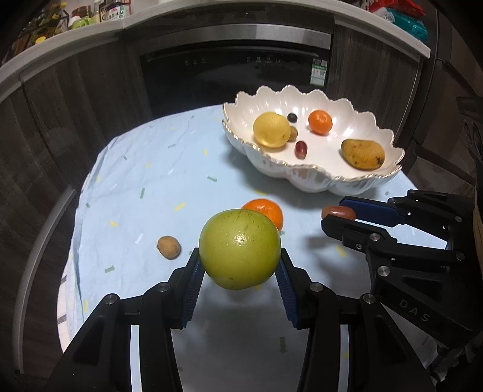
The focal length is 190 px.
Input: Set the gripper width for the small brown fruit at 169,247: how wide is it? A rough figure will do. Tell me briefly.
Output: About 1 inch.
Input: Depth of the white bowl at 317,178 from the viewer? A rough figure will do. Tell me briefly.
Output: It's about 6 inches away.
